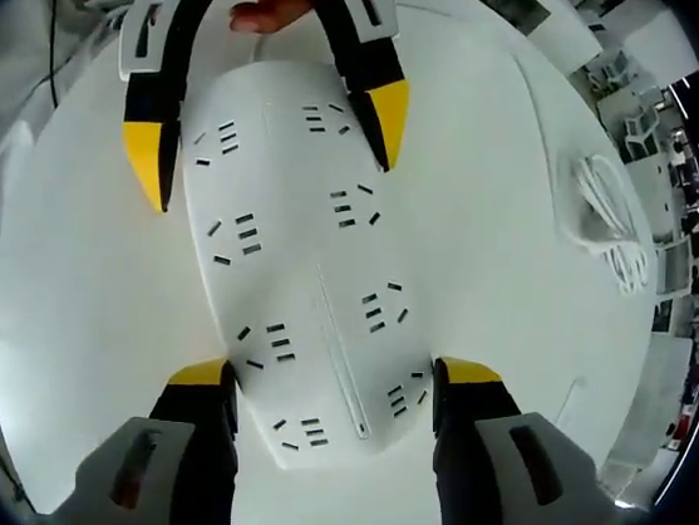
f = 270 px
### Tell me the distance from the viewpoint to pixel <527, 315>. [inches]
6.7

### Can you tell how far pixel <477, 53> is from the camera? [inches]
7.2

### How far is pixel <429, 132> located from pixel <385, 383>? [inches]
6.0

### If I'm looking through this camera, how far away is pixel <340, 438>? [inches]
4.0

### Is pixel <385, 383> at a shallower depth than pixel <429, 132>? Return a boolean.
true

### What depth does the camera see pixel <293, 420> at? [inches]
3.9

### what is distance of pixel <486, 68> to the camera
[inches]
7.2

